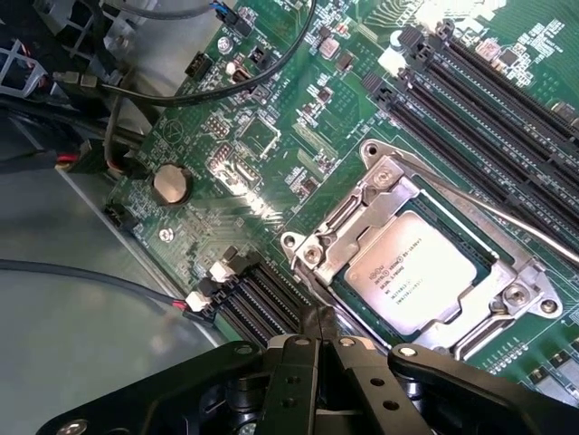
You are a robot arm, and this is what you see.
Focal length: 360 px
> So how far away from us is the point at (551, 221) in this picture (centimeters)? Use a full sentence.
Looking through the camera, the point at (551, 221) is about 13.4 centimeters away.
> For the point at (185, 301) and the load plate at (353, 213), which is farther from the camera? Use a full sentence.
Checking the point at (185, 301) against the load plate at (353, 213), the farther from the camera turns out to be the point at (185, 301).
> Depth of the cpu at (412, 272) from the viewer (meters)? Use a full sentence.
The camera sees the cpu at (412, 272) at a depth of 0.147 meters.
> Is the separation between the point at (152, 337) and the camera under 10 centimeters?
no
